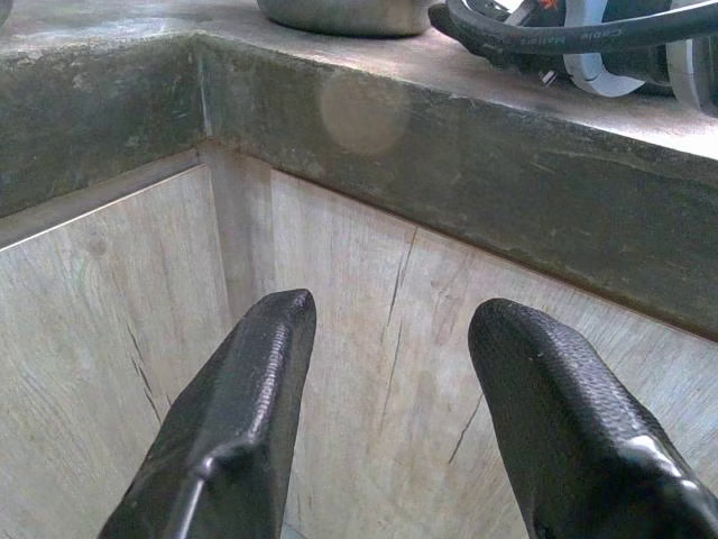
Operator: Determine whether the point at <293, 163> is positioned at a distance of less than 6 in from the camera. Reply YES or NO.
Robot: NO
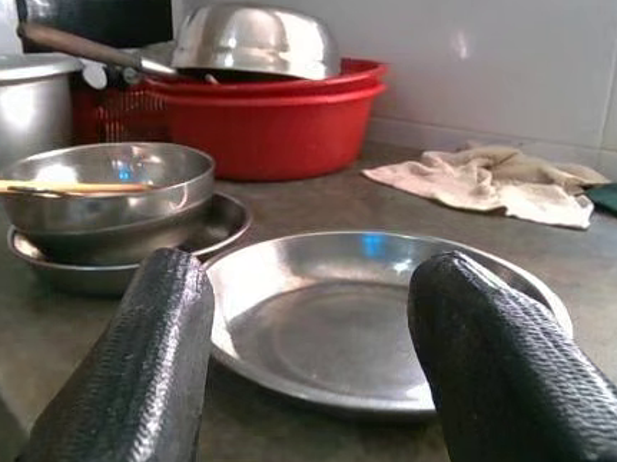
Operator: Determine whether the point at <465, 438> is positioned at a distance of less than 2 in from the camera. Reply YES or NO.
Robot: NO
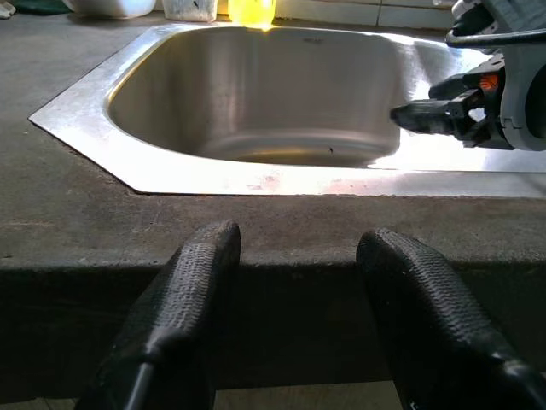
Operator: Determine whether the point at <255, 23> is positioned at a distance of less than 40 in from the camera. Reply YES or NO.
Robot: YES
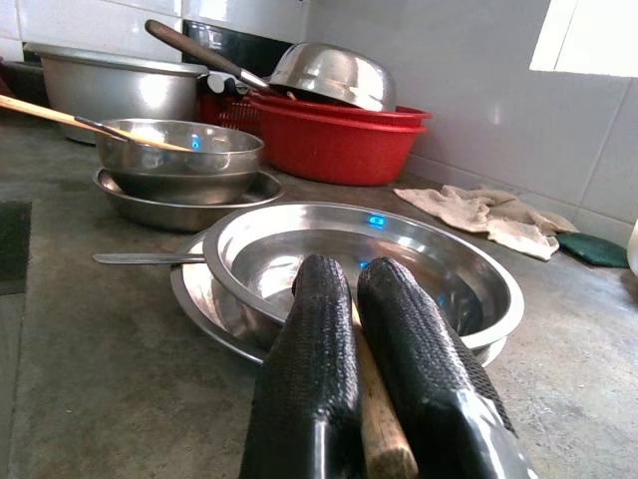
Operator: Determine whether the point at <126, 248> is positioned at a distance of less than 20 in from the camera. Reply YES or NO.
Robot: YES
